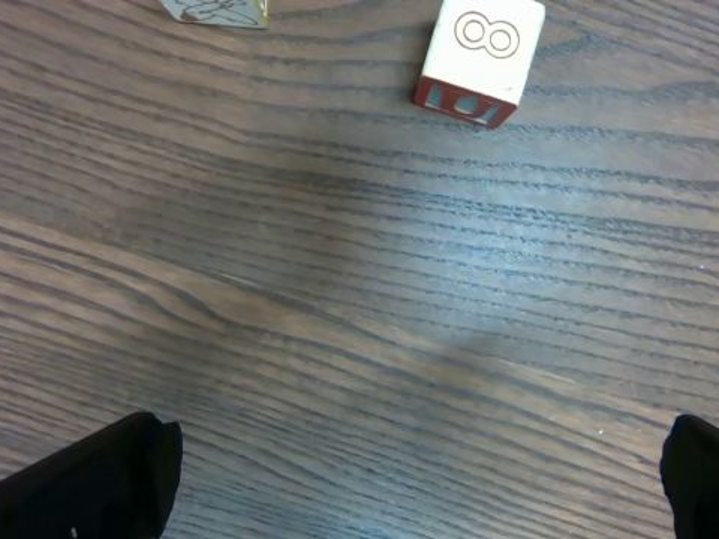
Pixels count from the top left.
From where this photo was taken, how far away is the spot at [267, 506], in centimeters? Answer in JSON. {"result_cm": 17.5}
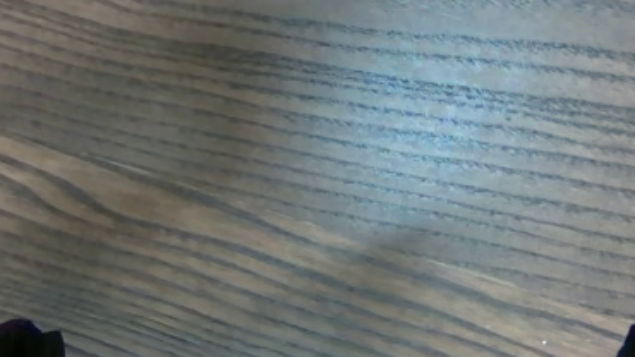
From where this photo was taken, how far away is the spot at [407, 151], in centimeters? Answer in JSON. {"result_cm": 17.4}
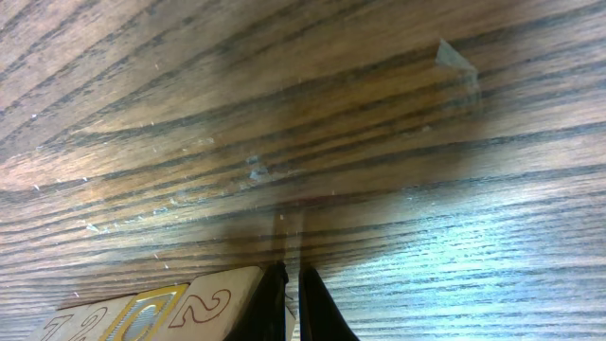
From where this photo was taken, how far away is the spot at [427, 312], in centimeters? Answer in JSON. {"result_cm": 9.6}
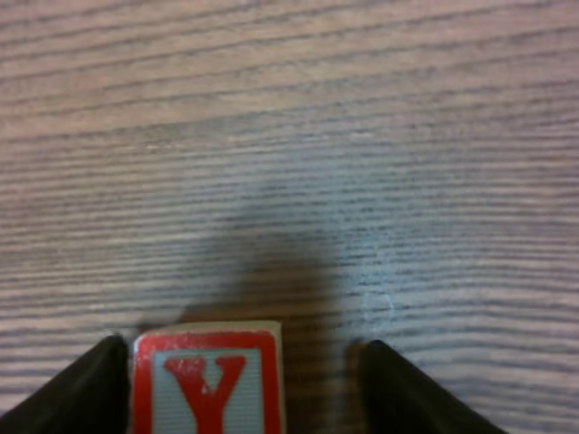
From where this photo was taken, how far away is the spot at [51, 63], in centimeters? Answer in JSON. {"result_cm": 12.8}
